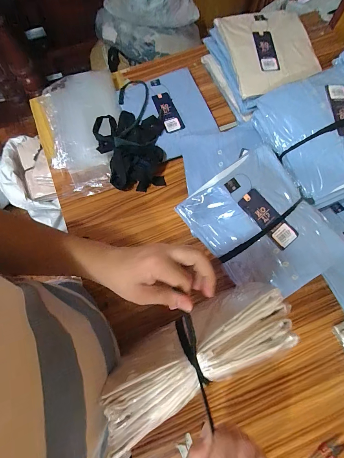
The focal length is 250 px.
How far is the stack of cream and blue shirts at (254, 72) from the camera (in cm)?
63.7
